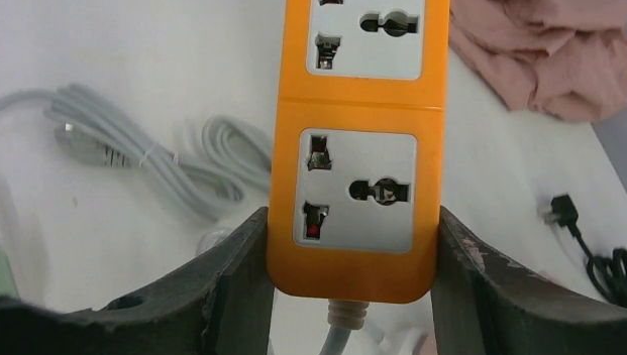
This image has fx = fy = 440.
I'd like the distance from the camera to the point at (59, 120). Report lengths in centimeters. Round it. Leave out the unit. 34
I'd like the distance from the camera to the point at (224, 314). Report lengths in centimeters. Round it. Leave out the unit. 9
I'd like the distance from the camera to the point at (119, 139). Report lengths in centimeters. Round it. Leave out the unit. 35
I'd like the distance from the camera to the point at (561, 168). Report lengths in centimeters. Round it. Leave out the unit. 57
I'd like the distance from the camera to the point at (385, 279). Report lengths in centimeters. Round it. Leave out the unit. 12
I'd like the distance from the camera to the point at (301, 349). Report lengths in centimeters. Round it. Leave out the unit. 37
